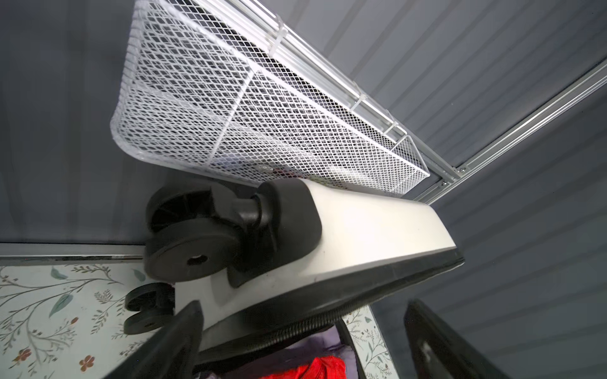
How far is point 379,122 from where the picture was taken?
0.363 meters

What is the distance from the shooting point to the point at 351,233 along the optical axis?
0.540 feet

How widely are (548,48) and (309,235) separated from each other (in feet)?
1.910

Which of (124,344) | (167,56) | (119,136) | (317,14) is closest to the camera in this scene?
(167,56)

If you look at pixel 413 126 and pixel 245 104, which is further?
pixel 413 126

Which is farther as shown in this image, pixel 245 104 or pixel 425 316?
pixel 245 104

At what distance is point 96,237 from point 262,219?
457 mm

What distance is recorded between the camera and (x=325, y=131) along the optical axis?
8.00 inches

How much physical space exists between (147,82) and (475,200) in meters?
0.778

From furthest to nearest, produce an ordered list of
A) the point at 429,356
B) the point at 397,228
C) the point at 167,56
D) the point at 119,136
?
the point at 397,228
the point at 119,136
the point at 167,56
the point at 429,356

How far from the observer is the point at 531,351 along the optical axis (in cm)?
49.5

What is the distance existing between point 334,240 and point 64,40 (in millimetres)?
300

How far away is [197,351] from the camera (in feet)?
0.294

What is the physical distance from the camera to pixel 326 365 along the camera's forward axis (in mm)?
397

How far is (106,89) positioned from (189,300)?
0.234m

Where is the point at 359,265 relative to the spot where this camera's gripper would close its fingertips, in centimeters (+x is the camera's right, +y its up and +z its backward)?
(4.1, 0.0, -5.8)

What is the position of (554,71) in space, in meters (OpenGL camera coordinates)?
(0.529, 0.234, -0.449)

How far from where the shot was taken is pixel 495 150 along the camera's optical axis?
593 mm

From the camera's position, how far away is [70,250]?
0.379 metres

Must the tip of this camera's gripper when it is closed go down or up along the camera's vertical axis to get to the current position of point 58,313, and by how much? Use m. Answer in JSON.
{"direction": "down", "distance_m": 0.126}

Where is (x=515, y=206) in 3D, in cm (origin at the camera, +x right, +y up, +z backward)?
(55.2, -4.1, -55.4)

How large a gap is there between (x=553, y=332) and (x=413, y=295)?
1.003ft

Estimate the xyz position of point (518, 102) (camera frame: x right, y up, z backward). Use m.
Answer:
(0.498, 0.190, -0.492)

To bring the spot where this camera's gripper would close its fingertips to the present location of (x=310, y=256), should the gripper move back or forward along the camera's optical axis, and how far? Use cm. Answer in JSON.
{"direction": "forward", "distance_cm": 4.6}

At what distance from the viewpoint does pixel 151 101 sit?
15.0cm

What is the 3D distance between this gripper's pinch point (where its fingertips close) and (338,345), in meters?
0.466

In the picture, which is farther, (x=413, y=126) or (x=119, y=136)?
(x=413, y=126)
